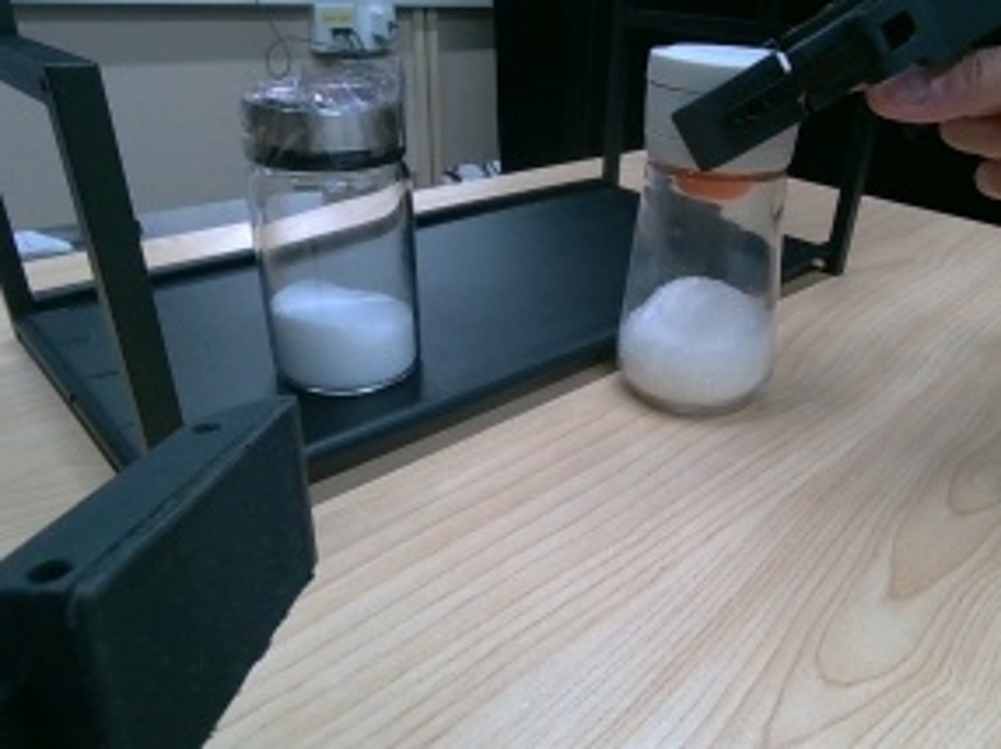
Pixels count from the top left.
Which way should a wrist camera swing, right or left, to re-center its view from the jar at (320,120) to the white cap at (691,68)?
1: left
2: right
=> 2
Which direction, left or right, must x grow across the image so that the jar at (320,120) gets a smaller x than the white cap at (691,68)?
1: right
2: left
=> 1
